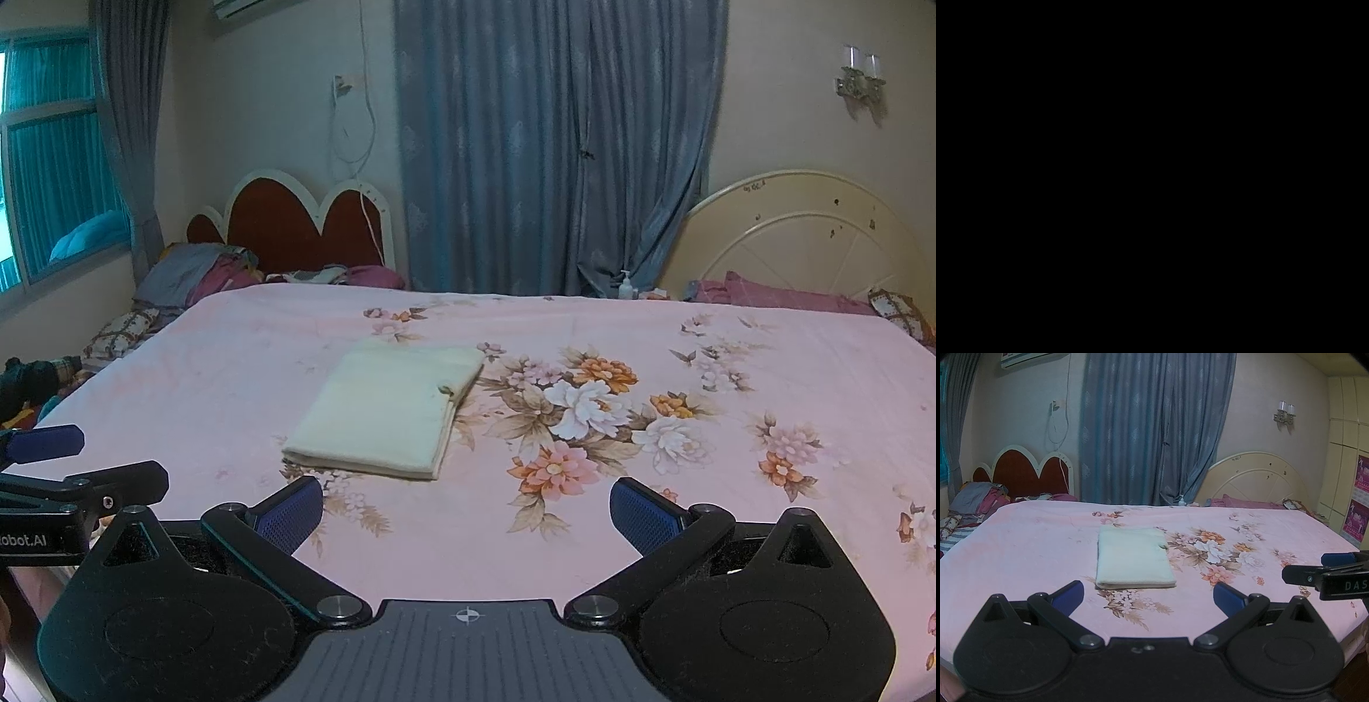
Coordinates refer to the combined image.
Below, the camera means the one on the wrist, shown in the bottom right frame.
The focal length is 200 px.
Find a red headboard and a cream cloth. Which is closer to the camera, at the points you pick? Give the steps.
Red headboard: at (1020, 471), depth: about 168.6 cm
Cream cloth: at (1134, 558), depth: about 49.8 cm
Comparison: 49.8 < 168.6
Closer: cream cloth
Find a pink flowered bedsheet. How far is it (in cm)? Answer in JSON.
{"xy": [1020, 546], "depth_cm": 52.0}
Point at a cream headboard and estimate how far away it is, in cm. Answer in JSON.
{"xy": [1259, 479], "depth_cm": 196.9}
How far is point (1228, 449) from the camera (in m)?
1.83
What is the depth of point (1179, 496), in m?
1.98
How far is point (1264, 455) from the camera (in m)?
1.86
